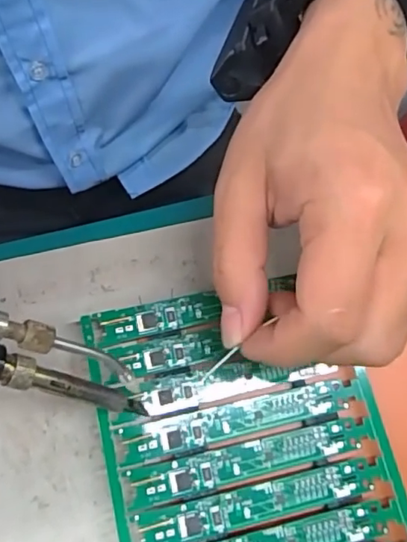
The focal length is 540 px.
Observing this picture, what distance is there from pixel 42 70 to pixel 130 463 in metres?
0.239

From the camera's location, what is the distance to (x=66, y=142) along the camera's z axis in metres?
0.390

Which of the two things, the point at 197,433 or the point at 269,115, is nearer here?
the point at 269,115

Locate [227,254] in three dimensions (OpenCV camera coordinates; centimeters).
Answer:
(0.9, -0.7, 20.7)

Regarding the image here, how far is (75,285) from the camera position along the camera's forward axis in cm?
26.0

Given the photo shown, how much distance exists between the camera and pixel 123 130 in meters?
0.424

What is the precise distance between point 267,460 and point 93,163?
27.2 cm

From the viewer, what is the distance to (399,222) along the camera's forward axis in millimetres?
180

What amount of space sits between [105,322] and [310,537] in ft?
0.404

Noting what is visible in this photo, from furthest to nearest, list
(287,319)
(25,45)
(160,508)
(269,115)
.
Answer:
1. (25,45)
2. (160,508)
3. (269,115)
4. (287,319)

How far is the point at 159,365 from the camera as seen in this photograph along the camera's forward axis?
9.53 inches

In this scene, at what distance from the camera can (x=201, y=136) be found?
1.575 feet

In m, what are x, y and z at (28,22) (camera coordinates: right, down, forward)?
(-0.101, -0.145, 0.295)

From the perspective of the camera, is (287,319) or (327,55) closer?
(287,319)

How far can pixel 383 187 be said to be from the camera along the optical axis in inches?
6.98

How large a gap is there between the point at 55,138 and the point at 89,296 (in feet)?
0.553

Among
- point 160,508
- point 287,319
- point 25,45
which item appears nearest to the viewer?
point 287,319

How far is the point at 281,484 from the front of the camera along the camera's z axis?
9.36 inches

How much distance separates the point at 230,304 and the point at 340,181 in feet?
0.209

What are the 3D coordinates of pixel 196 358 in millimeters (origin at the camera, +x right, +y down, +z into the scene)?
(-4, 38, 245)

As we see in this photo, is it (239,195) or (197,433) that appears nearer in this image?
(239,195)

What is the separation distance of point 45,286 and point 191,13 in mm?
215

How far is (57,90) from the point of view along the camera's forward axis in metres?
0.344
